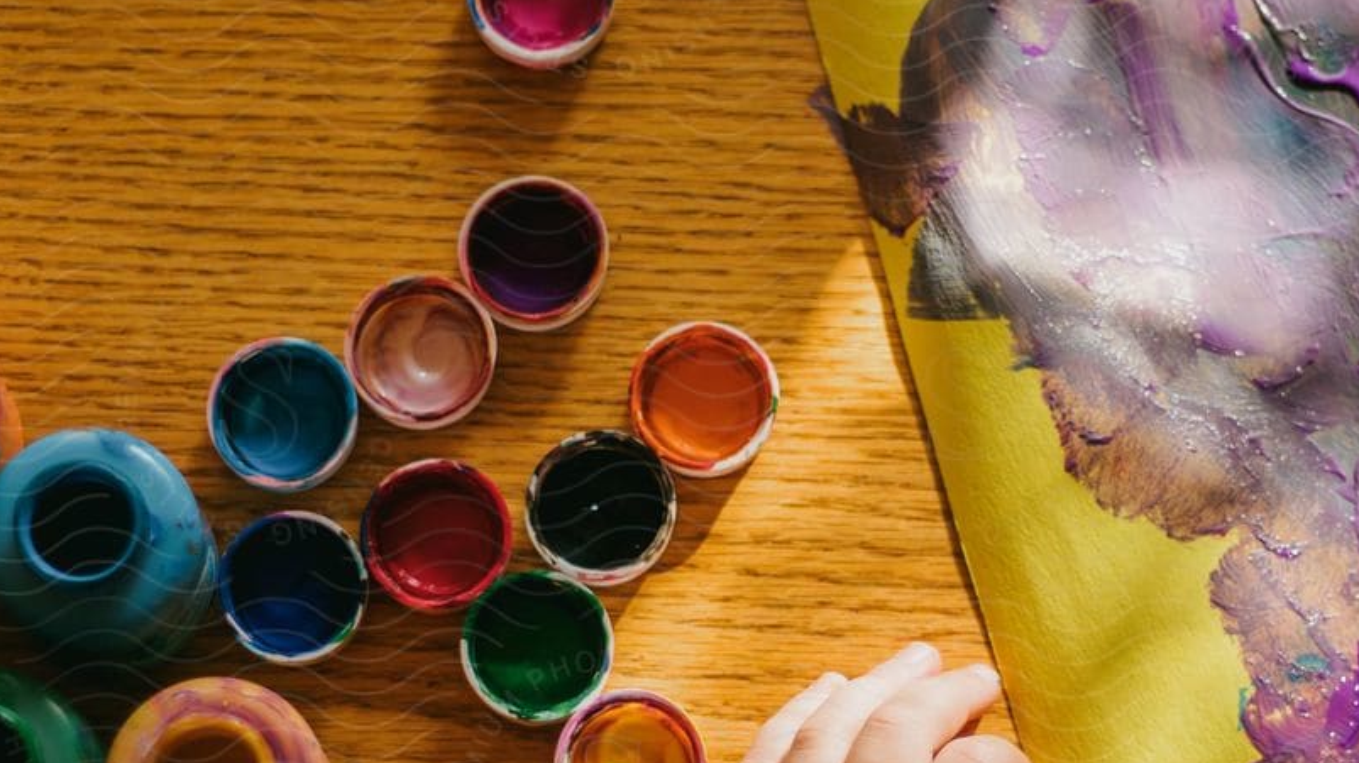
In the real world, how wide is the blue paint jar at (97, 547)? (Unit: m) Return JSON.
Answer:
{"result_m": 0.048}
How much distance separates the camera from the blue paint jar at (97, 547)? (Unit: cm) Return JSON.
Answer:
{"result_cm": 41.8}
